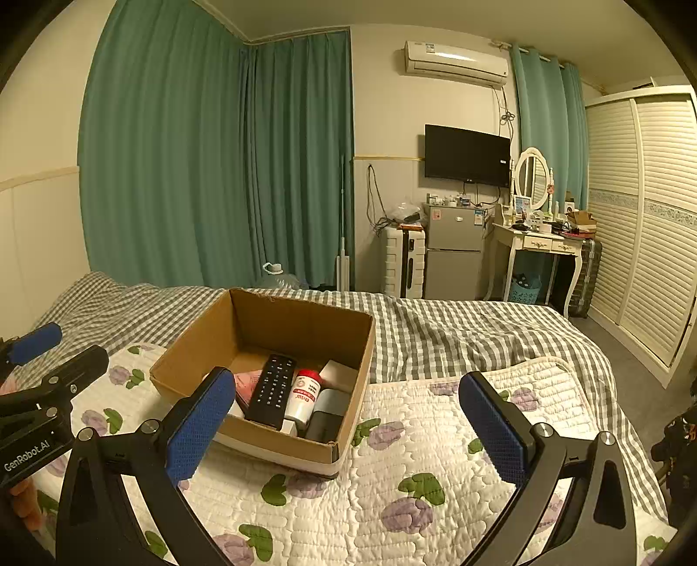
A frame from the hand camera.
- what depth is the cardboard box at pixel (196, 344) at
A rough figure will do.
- 0.30 m or so.
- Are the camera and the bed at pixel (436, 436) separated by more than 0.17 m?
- yes
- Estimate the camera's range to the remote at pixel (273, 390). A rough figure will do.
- Approximately 0.30 m.
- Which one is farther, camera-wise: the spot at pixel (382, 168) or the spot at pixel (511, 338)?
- The spot at pixel (382, 168).
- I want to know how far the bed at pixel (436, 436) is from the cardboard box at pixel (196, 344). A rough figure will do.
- 0.32 m
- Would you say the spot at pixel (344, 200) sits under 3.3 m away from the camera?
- yes
